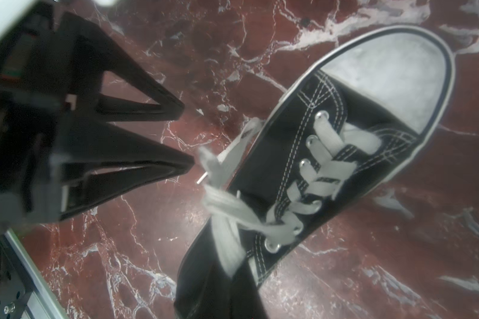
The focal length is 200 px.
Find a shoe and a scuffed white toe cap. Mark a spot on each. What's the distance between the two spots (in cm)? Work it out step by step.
Shoe: at (351, 123), depth ~ 13.0 cm
Scuffed white toe cap: at (395, 69), depth ~ 12.3 cm
Gap in the image plane ~ 3.8 cm
Depth gap = 13.0 - 12.3 = 0.7 cm
Distance = sqrt(gap in the image plane**2 + depth gap**2) = sqrt(3.8**2 + 0.7**2) = 3.9 cm
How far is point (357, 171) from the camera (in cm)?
12.3
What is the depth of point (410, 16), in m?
0.157
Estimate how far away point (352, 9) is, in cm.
17.2
